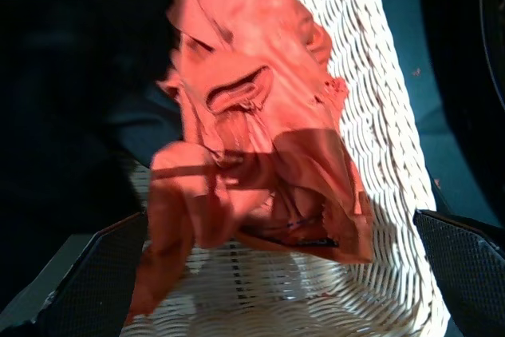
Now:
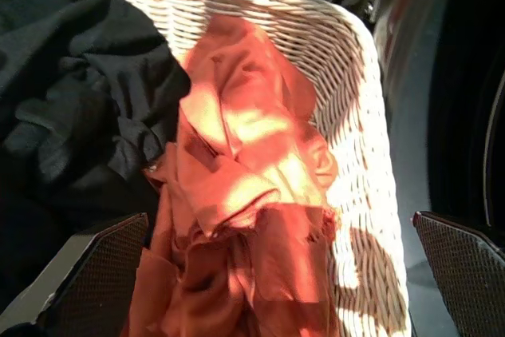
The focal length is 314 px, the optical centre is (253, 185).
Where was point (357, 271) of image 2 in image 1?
[369, 128]
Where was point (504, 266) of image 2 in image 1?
on the gripper
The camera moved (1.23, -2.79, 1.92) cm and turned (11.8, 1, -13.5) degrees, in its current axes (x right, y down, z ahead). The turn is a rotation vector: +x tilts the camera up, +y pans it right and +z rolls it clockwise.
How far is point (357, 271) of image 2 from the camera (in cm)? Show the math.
In image 1: (369, 128)
Lens distortion: small
Without the rotation = (369, 128) rotated by (-11.8, -1, 13.5) degrees = (364, 220)
Disparity in y = 220 - 271 = -51 px
Pixels from centre = 220 - 185 = 35 px
Depth = (focal length * move down - pixels from centre * move ahead) / disparity = (314 * (-2.79) - 35 * 1.92) / (-51) = (-876.06 - 67.2) / (-51) = -943.26 / (-51) = 18.5 cm
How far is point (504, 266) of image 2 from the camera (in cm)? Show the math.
In image 1: it moves with the camera, so can't triangulate
Estimated depth: about 6.5 cm
